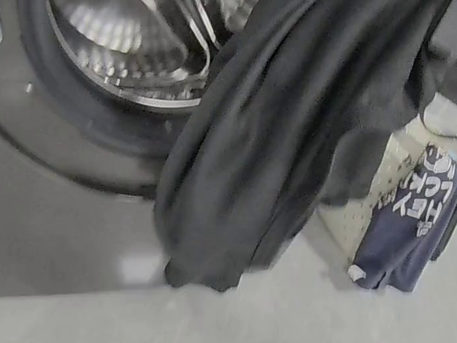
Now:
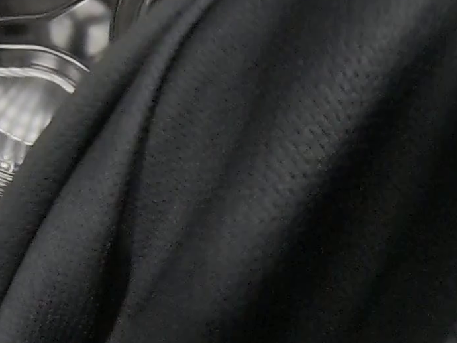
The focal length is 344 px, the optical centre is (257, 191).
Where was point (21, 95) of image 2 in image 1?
[105, 6]
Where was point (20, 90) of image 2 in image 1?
[104, 1]
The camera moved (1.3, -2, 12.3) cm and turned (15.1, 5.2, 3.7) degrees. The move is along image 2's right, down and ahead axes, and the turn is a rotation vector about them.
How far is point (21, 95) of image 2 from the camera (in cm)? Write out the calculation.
In image 1: (105, 6)
Lens distortion: too large to triangulate
Depth ≈ 39.6 cm
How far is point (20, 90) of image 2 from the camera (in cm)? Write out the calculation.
In image 1: (104, 1)
Lens distortion: too large to triangulate
Depth ≈ 39.2 cm
